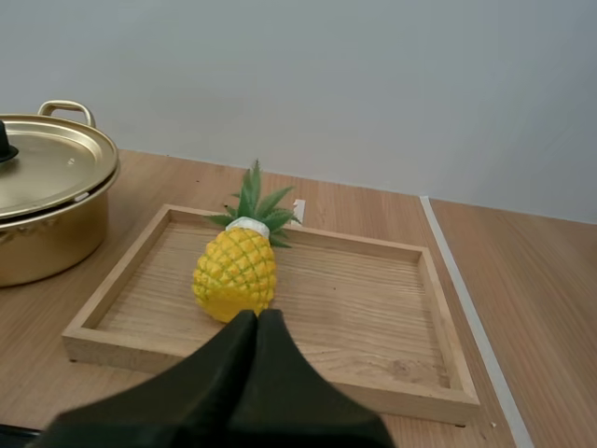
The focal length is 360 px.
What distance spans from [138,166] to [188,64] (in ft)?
0.46

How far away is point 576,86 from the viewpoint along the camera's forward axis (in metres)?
0.40

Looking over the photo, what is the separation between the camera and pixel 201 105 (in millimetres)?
449

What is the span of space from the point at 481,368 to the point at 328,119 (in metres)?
0.31

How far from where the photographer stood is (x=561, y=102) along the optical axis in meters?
0.41

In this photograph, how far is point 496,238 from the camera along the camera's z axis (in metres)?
0.43

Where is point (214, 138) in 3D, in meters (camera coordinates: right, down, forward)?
(-0.113, -0.116, 0.472)

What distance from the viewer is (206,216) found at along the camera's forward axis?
347 mm

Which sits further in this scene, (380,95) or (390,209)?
(390,209)

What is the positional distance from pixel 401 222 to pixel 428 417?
0.24 meters

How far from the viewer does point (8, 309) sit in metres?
0.26

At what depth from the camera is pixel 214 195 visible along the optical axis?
424mm

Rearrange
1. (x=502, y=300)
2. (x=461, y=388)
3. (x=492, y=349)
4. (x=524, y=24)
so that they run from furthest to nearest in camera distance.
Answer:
(x=524, y=24) → (x=502, y=300) → (x=492, y=349) → (x=461, y=388)

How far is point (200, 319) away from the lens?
26.5 cm

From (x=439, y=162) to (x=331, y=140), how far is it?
0.14m

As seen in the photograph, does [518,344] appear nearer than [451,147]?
Yes

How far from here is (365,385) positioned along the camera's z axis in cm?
22.2

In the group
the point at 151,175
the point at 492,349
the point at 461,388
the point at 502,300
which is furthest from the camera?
the point at 151,175

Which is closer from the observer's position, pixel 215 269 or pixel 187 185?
pixel 215 269

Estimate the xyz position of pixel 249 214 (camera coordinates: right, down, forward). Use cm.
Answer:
(-4.2, -1.1, 29.7)

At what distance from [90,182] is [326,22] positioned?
28.5 centimetres

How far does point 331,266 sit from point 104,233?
0.695 ft

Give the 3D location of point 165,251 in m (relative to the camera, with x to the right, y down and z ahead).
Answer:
(-0.120, 0.021, 0.321)
